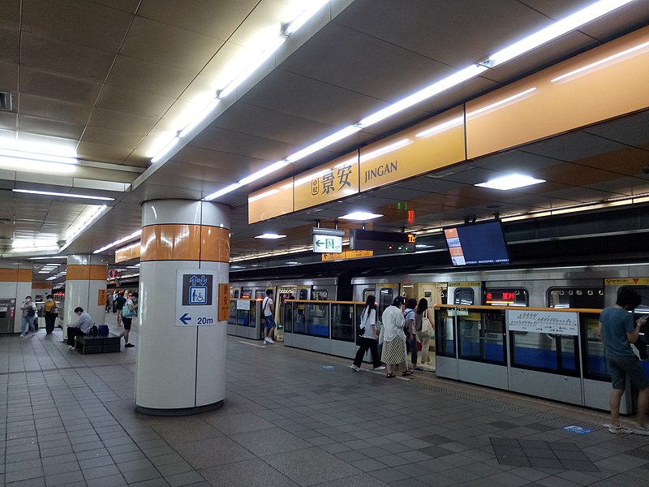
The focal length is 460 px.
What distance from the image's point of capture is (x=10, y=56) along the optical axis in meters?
3.72

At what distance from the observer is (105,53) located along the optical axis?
145 inches

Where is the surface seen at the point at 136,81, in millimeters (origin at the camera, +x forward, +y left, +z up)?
(4184, 1693, 1459)

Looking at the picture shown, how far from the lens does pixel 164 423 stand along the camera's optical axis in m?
6.34

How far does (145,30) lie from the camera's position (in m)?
3.36

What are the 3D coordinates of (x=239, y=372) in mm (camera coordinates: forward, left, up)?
(10305, 1882, -2854)

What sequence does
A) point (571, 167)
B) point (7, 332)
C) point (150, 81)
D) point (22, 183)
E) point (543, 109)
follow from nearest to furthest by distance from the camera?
point (543, 109) → point (150, 81) → point (571, 167) → point (22, 183) → point (7, 332)

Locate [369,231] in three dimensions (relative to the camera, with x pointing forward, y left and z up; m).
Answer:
(9.84, -0.95, 0.25)

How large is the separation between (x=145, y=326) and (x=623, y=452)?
6.36 meters

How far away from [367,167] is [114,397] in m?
6.00

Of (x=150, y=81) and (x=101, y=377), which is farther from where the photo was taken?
(x=101, y=377)

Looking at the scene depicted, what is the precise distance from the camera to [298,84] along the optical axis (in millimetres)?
3572

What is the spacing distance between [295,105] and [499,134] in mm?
1680

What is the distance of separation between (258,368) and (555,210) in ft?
23.8

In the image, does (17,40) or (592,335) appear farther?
(592,335)

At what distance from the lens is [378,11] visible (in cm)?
265

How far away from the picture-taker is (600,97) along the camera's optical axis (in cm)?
293

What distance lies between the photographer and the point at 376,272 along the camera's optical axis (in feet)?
52.4

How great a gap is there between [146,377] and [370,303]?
5.22 metres

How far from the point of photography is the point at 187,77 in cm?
412

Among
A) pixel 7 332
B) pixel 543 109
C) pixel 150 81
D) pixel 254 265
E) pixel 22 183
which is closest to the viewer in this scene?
pixel 543 109

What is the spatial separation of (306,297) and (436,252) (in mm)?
7048

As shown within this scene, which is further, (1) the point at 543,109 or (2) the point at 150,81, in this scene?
(2) the point at 150,81
